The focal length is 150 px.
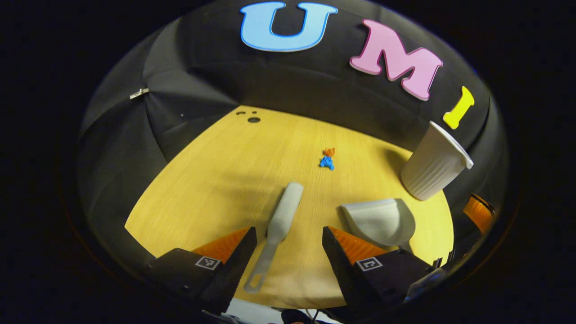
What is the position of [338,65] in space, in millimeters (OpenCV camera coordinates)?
(178, -396, 363)

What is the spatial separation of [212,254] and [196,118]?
77.6 centimetres

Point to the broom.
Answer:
(280, 225)

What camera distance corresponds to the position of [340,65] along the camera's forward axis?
364mm

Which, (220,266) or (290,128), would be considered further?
(290,128)

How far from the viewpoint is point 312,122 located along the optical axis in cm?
62.3

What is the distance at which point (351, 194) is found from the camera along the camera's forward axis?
354 millimetres

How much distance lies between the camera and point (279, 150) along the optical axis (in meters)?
0.451

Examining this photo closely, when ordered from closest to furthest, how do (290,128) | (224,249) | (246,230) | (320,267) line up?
1. (224,249)
2. (246,230)
3. (320,267)
4. (290,128)

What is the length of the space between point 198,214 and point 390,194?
0.533 meters

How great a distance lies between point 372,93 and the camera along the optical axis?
1.414 feet

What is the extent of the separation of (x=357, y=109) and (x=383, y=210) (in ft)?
1.523

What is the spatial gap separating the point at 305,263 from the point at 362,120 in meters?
0.642

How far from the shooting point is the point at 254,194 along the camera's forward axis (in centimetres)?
32.3

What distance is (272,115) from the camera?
630mm

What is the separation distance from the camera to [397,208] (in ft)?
0.990

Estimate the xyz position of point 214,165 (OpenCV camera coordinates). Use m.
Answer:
(-0.208, 0.002, 0.371)

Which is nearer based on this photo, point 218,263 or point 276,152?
point 218,263
